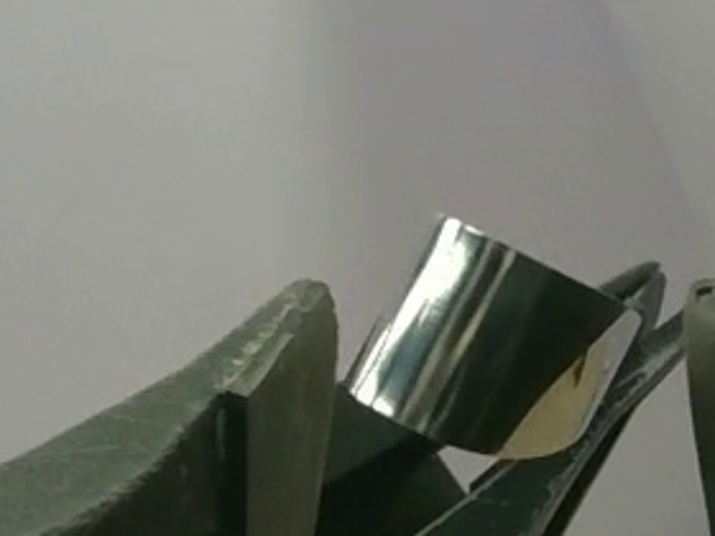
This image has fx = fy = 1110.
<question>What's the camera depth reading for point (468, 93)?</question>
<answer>87.6cm</answer>
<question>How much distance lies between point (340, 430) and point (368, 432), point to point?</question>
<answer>0.6cm</answer>
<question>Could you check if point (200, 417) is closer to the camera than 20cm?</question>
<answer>yes</answer>
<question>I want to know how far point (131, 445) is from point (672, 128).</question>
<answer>90.1cm</answer>
